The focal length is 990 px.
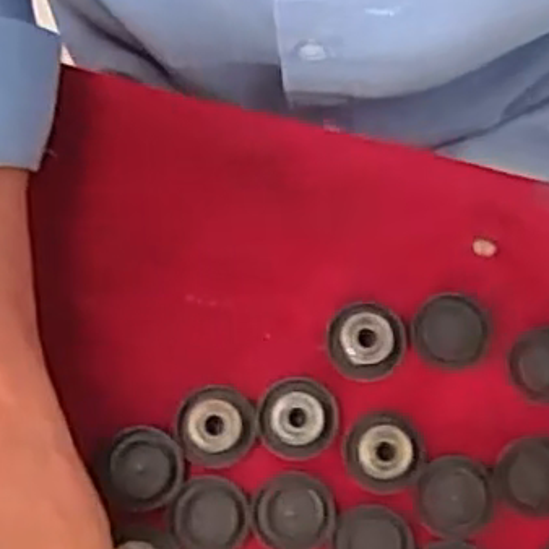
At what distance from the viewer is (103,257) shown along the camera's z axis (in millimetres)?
422

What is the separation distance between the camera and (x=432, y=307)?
1.373ft

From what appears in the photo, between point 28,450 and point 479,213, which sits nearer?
point 28,450

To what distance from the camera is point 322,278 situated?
1.390 feet

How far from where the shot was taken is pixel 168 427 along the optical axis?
0.407 meters

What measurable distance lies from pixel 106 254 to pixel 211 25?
106mm

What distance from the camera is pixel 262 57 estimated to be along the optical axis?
1.448 feet

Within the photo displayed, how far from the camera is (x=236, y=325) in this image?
1.379 ft

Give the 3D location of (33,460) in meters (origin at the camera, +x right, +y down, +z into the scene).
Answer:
(-0.086, 0.066, 0.354)

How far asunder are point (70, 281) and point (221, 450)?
94 millimetres

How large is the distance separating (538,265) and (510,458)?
8.6 cm

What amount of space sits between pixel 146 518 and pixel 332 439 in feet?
0.266

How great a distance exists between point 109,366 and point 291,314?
0.079m

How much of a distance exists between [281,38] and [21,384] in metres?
0.176

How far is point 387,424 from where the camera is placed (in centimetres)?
40.5

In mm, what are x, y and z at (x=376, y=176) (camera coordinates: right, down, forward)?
(44, -43, 433)

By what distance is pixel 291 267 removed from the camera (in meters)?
0.426

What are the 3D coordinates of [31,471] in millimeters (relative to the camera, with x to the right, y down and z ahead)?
(-86, 70, 353)

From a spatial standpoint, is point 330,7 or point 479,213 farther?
point 479,213

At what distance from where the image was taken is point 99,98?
0.435 m
